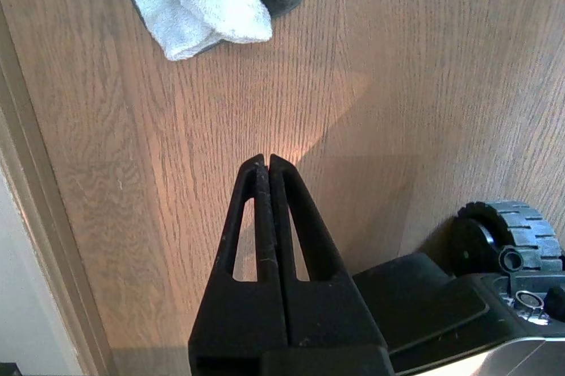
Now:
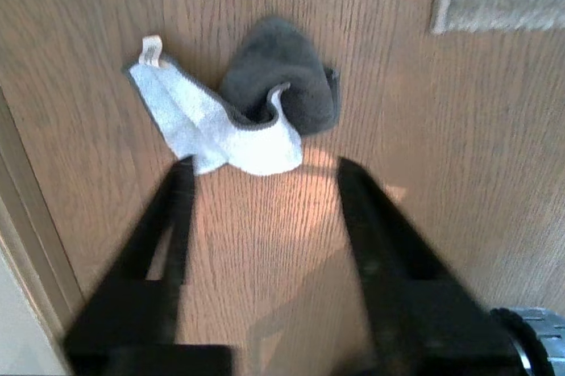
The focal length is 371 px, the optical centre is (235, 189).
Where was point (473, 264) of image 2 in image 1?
[438, 159]
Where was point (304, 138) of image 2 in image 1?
[274, 20]
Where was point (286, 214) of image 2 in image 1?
[261, 107]
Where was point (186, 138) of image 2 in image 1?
[166, 20]
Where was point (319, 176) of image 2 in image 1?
[289, 64]
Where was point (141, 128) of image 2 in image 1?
[123, 14]
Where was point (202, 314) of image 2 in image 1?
[185, 230]
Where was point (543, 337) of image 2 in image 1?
[503, 213]
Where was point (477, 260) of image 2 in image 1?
[441, 154]
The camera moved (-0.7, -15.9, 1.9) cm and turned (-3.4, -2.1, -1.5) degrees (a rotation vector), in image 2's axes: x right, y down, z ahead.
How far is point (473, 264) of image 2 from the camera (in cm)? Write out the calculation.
In image 1: (438, 159)
Lens distortion: small
Without the rotation = (438, 159) rotated by (3.4, 2.1, 1.5) degrees = (458, 141)
Parallax in y = 141 - 264 = -123 px
Pixels from centre = 141 - 189 = -48 px
Depth = (focal length * move down - pixels from centre * move ahead) / parallax = (371 * (-15.9) - (-48) * 1.9) / (-123) = (-5898.9 - (-91.2)) / (-123) = -5807.7 / (-123) = 47.2 cm
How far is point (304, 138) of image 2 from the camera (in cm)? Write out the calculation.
In image 1: (274, 20)
Lens distortion: small
Without the rotation = (274, 20) rotated by (3.4, 2.1, 1.5) degrees = (294, -7)
Parallax in y = -7 - 138 = -145 px
Pixels from centre = -7 - 189 = -196 px
Depth = (focal length * move down - pixels from centre * move ahead) / parallax = (371 * (-15.9) - (-196) * 1.9) / (-145) = (-5898.9 - (-372.4)) / (-145) = -5526.5 / (-145) = 38.1 cm
